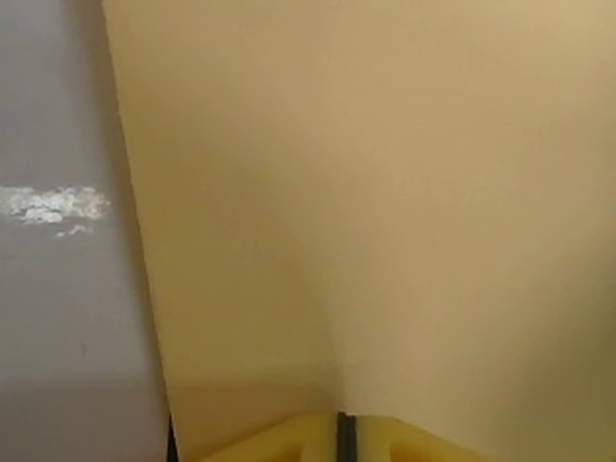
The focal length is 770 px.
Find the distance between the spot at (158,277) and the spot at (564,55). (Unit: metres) Approximately 0.068 metres.
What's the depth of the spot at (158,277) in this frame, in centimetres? 8.2 centimetres from the camera.
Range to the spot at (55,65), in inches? The depth is 2.9 inches.
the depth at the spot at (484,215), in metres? I'd estimate 0.106 metres.
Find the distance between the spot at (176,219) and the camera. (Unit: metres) Estimated at 0.082 metres.
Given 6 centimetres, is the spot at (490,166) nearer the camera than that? No.
